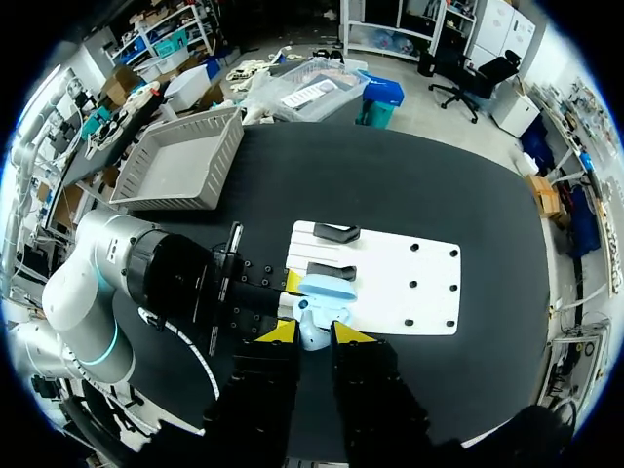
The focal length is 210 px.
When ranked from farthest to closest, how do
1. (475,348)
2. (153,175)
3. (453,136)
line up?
(453,136) → (153,175) → (475,348)

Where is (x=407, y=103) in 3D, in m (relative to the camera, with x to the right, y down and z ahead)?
(0.881, -1.369, 1.504)

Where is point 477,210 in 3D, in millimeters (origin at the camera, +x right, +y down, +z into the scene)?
(344, -74, 336)

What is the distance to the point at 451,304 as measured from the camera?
28.0 cm

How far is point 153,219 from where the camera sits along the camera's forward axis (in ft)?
1.22

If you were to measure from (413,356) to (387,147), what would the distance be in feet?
1.33

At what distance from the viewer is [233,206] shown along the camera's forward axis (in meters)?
0.36

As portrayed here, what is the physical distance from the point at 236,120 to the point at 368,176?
12.00 inches

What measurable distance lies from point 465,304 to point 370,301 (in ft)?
0.61

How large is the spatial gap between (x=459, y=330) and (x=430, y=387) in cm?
11.3

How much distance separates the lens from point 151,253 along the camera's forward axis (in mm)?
107

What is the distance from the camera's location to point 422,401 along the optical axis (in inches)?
9.52

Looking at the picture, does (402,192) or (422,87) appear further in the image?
(422,87)

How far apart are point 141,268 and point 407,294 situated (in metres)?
0.33

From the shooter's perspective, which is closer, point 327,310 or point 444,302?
point 327,310

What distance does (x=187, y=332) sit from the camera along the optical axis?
29.5cm

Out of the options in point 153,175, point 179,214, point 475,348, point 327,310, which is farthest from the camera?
point 153,175

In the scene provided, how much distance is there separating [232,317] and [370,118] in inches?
55.80

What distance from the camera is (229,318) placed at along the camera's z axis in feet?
0.55

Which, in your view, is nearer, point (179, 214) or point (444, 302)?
point (444, 302)

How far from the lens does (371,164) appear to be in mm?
375

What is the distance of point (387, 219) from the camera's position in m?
0.34

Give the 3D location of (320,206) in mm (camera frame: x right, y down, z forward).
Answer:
(7, -67, 352)
